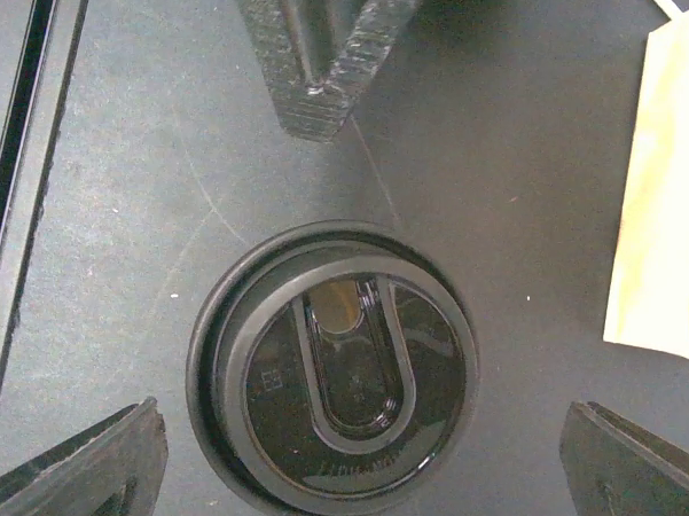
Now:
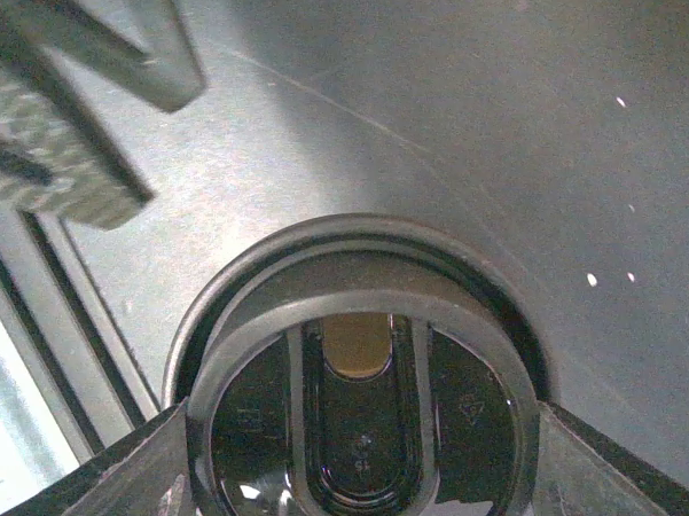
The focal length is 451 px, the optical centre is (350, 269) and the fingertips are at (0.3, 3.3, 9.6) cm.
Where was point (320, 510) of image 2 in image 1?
[337, 436]
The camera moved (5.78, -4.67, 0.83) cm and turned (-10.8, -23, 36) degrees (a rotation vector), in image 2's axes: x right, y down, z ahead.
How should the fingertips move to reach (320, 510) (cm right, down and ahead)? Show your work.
Match in image 1: (337, 436)
Lens distortion: small
Corrected for the turn = (337, 436) rotated by (10.8, 23, -36) degrees = (595, 278)
Disparity in x = 595 − 320 = 275 px
Pixels from centre = 595 − 350 = 245 px
Depth = (focal length × move right − pixels from centre × move ahead) / disparity = (451 × 5.78 − 245 × 0.83) / 275 = (2606.78 − 203.35) / 275 = 2403.43 / 275 = 8.7 cm
Right of the camera = (x − centre x) × depth / focal length = (320 − 350) × 8.7 / 451 = -0.6 cm
Down from the camera = (y − centre y) × depth / focal length = (510 − 269) × 8.7 / 451 = 4.6 cm
Offset = (right, down, depth) − fingertips = (-0.6, 4.6, 8.7) − (0.3, 3.3, 9.6) = (-0.9, 1.3, -0.9) cm
Between the fingers? yes
